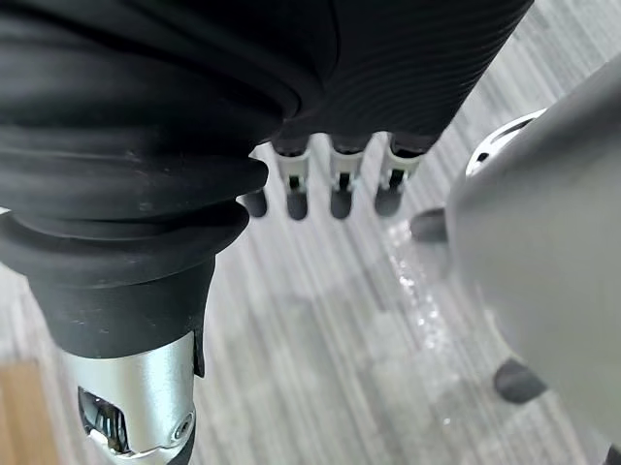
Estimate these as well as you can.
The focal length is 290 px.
depth of point (557, 157) Answer: Somewhere near 7 in.
Kindly provide the distance between point (494, 100) and point (557, 157). Answer: About 21 in apart.
Judging from the image, how far is point (580, 53) from point (245, 183)? Answer: 34 in
Camera-to-point (494, 100) range? Answer: That's 23 in.
Between point (421, 196) and point (336, 47), which is further from where the shot was taken? Answer: Point (421, 196) is farther.
Guess how far point (245, 183) is from the lens. Answer: I'd estimate 3 in.
Which is farther out, point (375, 43) or point (580, 53)? Answer: That would be point (580, 53).
Can you measure point (421, 196) to point (375, 43)? Answer: Roughly 22 in in a straight line.
